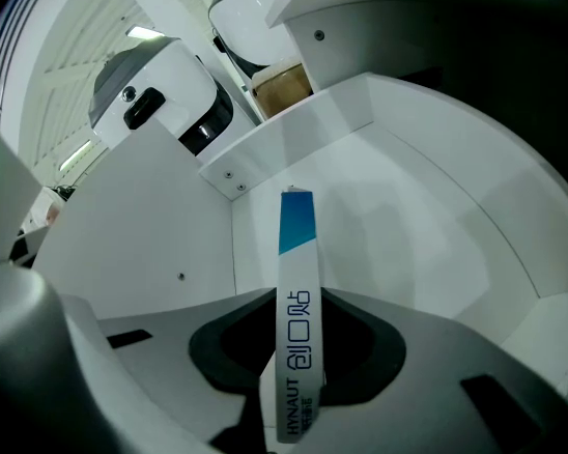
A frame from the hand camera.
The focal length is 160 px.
**Of the two, point (x=198, y=278) and point (x=235, y=138), which one is farther back?**
Point (x=235, y=138).

**Of the two, point (x=239, y=187) and point (x=412, y=298), which one is farther back?**
Point (x=239, y=187).

**Of the two, point (x=302, y=194) and point (x=289, y=353), which one is farther back?**
Point (x=302, y=194).

**From where this photo was taken, how far away is point (x=379, y=200)?**
6in.

